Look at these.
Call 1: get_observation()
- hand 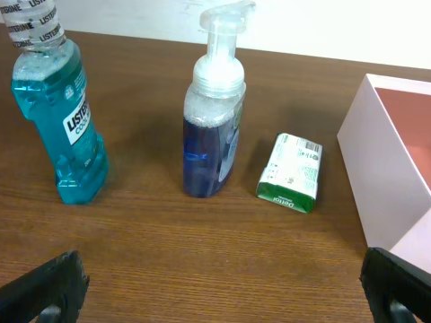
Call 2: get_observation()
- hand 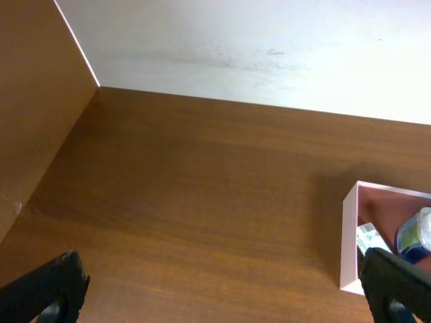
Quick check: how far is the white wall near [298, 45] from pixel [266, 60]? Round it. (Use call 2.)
I'd say 8 cm.
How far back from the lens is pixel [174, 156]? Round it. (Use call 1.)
I'd estimate 34 cm.
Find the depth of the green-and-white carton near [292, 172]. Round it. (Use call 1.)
The camera is 30 cm from the green-and-white carton near [292, 172].
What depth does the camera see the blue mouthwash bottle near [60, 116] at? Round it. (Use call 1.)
It's about 22 cm away.
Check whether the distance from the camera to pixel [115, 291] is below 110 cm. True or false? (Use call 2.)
true
